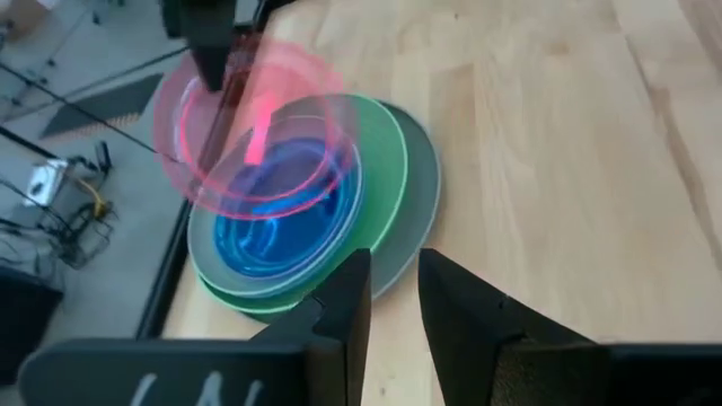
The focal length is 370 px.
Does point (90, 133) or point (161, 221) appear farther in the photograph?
point (90, 133)

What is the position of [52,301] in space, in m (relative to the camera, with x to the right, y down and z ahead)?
(-1.665, 0.509, 1.931)

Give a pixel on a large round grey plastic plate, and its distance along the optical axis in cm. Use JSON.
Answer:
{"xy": [420, 226], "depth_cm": 30.9}

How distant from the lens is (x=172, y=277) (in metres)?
0.417

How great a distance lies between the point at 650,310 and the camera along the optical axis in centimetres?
23.1

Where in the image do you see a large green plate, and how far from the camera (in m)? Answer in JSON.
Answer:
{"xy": [378, 169], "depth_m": 0.341}

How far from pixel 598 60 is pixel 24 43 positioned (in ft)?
20.968

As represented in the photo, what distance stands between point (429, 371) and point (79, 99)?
4148mm

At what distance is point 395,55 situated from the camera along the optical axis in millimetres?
459

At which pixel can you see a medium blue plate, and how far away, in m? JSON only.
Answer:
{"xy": [271, 236], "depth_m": 0.359}

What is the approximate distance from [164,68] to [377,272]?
323.3 centimetres

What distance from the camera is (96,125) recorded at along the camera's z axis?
287.3 centimetres

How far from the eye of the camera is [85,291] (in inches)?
75.34

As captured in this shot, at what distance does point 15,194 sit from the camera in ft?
8.371

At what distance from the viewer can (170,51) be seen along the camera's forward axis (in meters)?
2.969

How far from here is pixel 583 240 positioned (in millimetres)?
267

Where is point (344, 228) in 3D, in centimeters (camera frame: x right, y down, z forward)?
(-1.6, 1.8, 30.6)

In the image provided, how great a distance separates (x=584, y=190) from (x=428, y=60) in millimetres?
237

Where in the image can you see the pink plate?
(254, 134)

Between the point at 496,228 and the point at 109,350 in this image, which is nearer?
the point at 109,350

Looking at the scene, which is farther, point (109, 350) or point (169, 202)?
point (169, 202)
